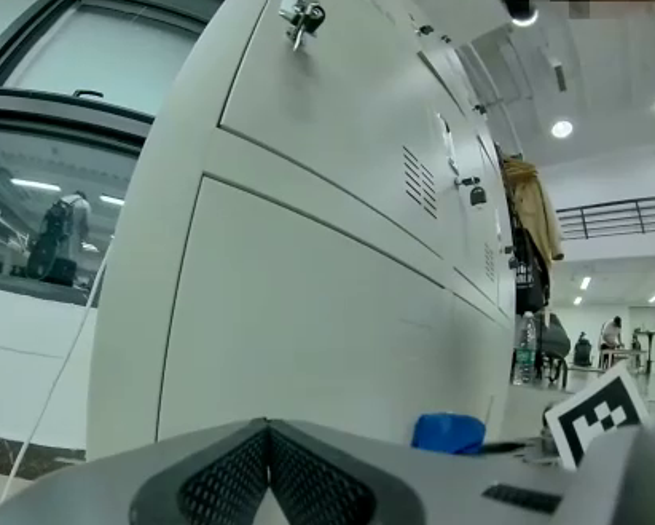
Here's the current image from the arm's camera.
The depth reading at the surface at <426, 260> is 24.4cm.
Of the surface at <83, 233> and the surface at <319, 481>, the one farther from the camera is the surface at <83, 233>.
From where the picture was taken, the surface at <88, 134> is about 56.8cm away.
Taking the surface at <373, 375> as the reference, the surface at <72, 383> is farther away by 7.8cm.
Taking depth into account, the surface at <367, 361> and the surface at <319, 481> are 10.7cm apart.
